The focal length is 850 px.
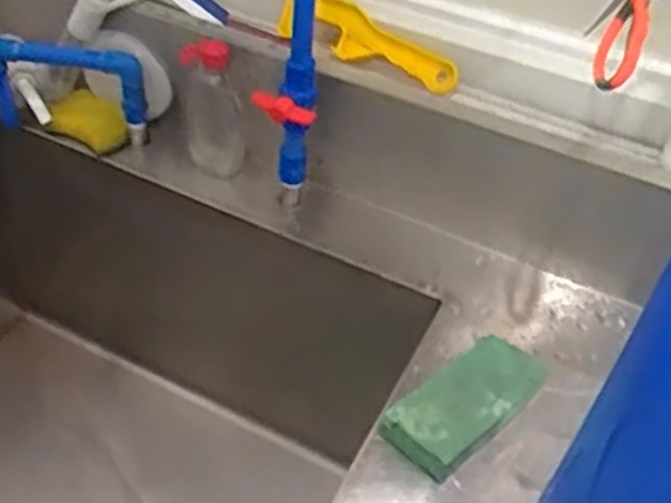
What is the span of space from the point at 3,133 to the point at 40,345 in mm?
372

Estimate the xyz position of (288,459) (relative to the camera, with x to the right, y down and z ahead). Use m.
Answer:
(-0.061, 0.274, 1.110)

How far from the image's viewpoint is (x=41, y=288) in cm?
126.1

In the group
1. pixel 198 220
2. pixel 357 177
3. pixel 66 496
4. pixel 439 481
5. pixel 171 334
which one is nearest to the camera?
pixel 439 481

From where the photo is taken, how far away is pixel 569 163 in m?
0.808

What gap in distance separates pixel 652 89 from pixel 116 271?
771 mm

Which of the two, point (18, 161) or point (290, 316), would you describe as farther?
point (290, 316)

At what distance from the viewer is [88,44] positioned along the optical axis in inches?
37.12

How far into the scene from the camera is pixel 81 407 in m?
1.158

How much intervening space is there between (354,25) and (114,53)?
0.846ft

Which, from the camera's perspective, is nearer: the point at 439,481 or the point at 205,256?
the point at 439,481

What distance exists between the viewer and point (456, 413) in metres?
0.726

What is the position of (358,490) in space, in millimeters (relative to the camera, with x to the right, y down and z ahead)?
(19, 196, 698)

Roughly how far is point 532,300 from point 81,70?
552 mm

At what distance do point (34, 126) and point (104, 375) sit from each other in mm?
394

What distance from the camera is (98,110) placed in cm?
98.8

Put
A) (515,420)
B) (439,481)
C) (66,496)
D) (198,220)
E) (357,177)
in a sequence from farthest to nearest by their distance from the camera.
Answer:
(198,220) > (66,496) > (357,177) > (515,420) > (439,481)

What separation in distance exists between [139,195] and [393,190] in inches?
14.99

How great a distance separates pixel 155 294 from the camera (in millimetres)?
1302

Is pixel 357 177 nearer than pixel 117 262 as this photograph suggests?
Yes

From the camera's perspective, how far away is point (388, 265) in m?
0.954

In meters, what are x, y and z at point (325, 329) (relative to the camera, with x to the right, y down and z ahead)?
(-0.017, 0.129, 1.398)

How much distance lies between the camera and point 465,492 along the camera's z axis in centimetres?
71.4
